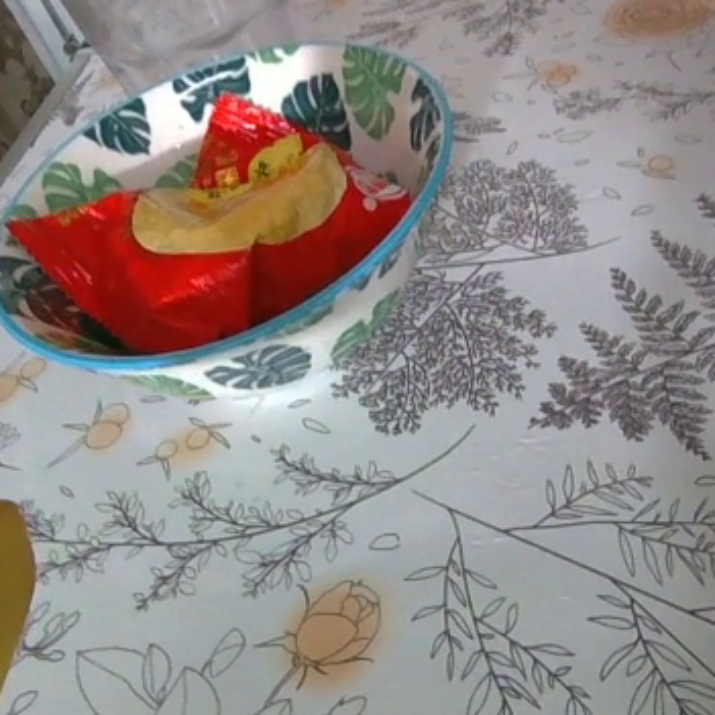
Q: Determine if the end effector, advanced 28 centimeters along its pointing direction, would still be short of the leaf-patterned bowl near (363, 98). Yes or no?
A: No
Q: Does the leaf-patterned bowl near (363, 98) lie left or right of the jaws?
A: Left
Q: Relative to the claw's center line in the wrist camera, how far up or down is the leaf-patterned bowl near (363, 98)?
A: 0.8 centimeters up
